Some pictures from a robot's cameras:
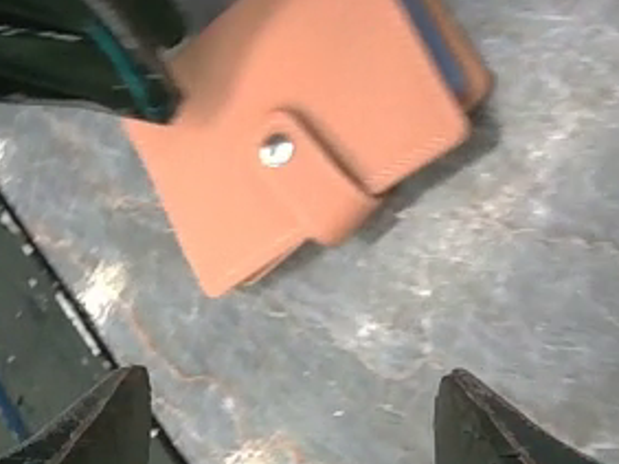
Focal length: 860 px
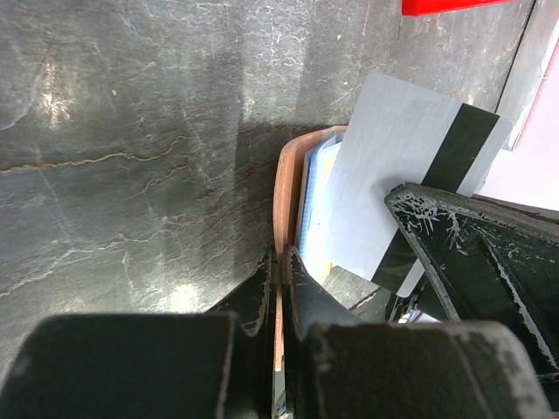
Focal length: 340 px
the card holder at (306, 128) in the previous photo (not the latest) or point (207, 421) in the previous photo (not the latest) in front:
the card holder at (306, 128) in the previous photo (not the latest)
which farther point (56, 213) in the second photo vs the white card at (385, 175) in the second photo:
the white card at (385, 175) in the second photo
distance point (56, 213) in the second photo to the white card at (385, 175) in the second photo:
11.6 centimetres
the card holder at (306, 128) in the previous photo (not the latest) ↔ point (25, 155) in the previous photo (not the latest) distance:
15.3 centimetres
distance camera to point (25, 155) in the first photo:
35.3 centimetres
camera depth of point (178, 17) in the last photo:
10.9 centimetres
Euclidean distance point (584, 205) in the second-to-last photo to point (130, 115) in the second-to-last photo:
13.4 centimetres
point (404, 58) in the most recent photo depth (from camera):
23.2 centimetres
